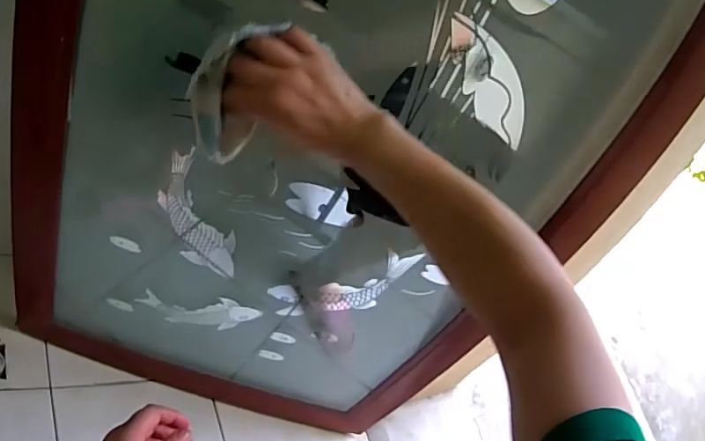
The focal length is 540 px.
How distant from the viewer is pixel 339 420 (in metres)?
1.073

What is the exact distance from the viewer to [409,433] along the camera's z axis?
3.607 feet

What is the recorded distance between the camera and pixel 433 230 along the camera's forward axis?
1.432 feet

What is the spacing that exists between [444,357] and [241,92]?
628mm

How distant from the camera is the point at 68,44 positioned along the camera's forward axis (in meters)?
0.481

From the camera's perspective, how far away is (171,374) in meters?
0.998

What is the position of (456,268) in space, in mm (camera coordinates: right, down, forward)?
(84, 38, 427)

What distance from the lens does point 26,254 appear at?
715mm

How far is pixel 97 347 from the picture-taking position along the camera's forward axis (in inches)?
37.57

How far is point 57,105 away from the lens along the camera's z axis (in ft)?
1.746

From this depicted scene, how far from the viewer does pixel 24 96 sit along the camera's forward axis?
51.7 centimetres

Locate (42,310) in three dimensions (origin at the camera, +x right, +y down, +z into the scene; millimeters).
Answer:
(-531, 167, 825)

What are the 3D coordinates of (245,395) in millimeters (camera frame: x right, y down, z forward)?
(-200, 355, 1037)
